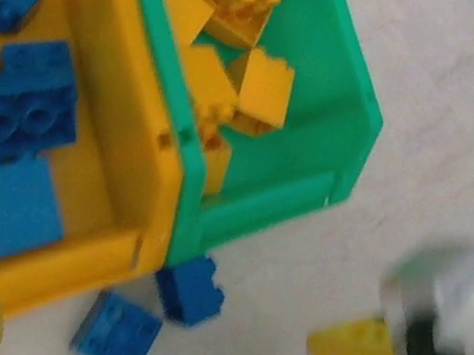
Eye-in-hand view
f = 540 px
Operator: Horizontally in the image, is the lego at (115,336) on the left or the right of the yellow brick at (263,78)?
Robot: Left
Operator: On screen, must the yellow brick at (263,78) move down or up to reach the lego at (115,336)?
Robot: Down
